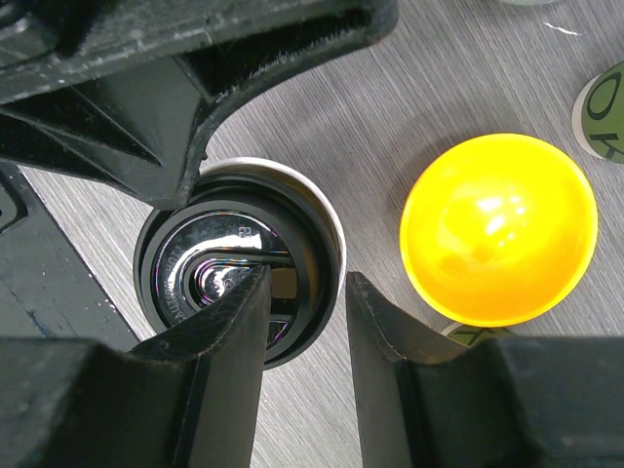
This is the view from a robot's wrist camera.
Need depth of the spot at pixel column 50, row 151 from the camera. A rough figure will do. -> ~10 cm
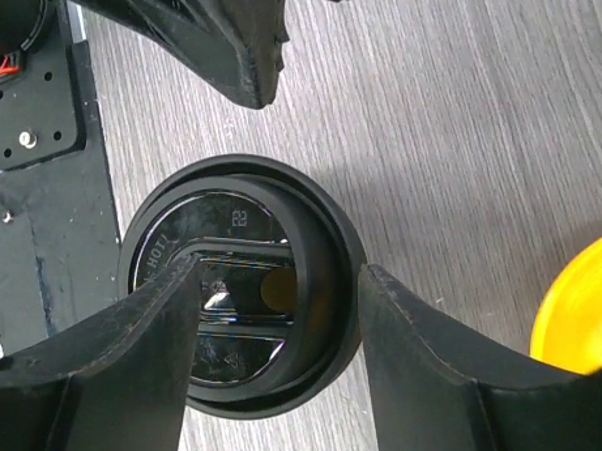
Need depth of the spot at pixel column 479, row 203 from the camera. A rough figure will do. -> ~26 cm
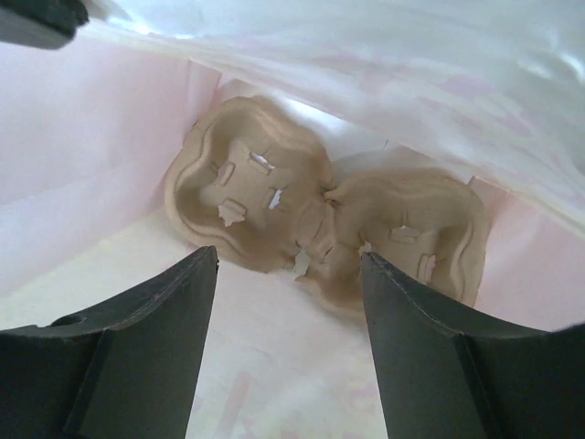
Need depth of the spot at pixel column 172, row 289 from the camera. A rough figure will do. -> ~10 cm
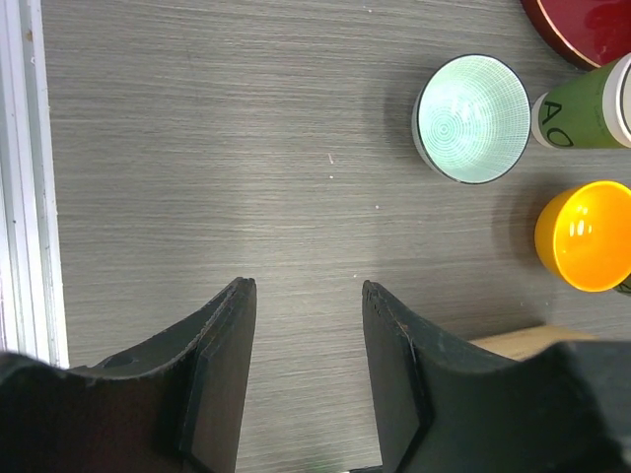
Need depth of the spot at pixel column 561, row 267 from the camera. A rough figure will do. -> ~41 cm
